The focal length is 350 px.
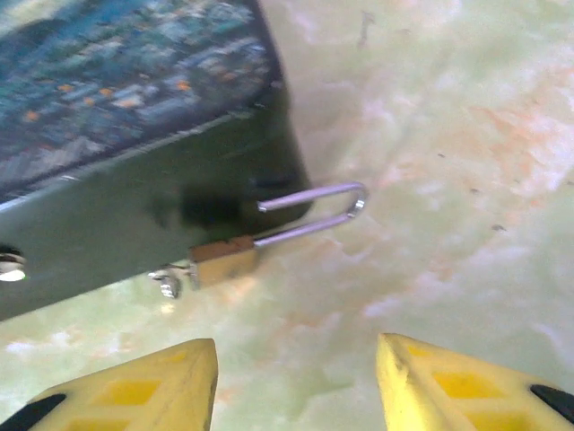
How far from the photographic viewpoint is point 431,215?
0.513ft

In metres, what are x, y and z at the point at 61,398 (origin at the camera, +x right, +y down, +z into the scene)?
(-0.042, 0.033, 0.063)

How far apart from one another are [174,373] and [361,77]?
173mm

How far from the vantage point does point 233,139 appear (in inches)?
3.98

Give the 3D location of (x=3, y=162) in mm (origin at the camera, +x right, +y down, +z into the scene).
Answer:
(-83, -16, 100)

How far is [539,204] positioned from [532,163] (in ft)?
0.065

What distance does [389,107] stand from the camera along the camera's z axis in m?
0.181

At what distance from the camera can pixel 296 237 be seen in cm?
16.5

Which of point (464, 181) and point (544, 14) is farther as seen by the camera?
point (544, 14)

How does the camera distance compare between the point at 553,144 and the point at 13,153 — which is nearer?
the point at 13,153

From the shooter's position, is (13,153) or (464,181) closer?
(13,153)

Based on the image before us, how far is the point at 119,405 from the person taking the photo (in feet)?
0.203

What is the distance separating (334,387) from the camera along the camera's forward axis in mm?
139

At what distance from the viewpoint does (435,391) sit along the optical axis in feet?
0.206

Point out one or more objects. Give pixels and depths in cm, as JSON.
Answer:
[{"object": "green marbled counter", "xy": [448, 135], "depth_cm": 16.9}, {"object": "thin silver shackle", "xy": [341, 209], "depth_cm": 16.6}, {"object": "padlock", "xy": [222, 260], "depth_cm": 13.6}, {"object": "Starry Night tin", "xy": [126, 118], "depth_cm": 9.6}]

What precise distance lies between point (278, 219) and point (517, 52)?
5.91 inches

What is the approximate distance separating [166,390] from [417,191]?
0.441 feet

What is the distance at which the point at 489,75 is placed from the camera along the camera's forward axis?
176mm
